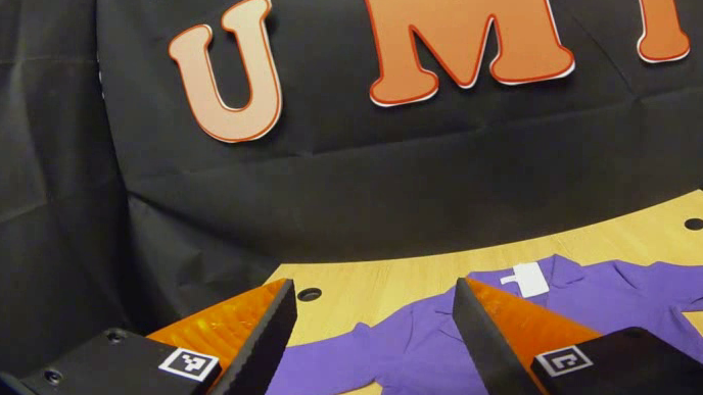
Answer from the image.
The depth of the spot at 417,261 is 75.1 cm.
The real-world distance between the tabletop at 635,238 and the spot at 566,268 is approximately 19.0 cm.
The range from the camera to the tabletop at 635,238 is 49.5 cm.
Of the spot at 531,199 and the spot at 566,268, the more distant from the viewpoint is the spot at 531,199.
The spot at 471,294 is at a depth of 14.2 cm.
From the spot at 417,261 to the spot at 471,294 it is 62.9 cm.
